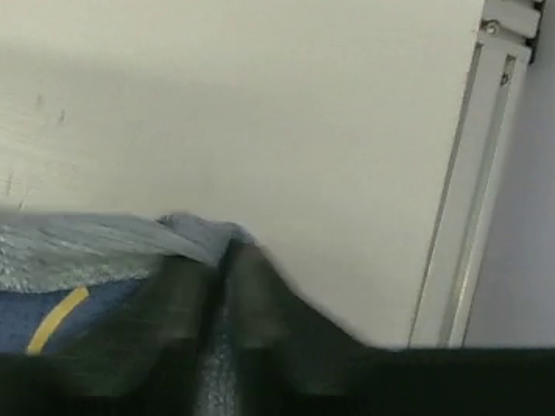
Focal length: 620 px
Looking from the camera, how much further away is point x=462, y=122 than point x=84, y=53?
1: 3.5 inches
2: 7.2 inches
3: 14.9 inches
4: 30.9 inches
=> 1
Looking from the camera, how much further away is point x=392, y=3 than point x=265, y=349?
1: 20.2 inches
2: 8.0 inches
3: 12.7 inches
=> 3
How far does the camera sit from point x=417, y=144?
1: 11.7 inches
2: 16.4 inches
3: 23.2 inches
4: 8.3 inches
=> 2
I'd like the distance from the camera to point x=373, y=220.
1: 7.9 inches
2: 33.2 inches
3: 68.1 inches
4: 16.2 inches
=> 4
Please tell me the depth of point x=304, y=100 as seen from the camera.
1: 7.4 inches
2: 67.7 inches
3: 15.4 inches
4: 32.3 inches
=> 3
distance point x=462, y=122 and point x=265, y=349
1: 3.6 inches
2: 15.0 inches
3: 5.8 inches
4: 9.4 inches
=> 2
